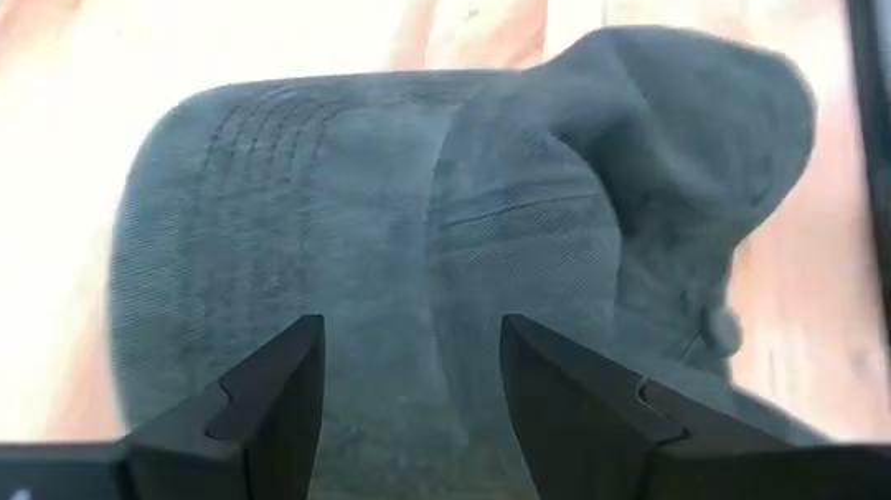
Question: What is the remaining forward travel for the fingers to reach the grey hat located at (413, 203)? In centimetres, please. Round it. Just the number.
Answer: 4

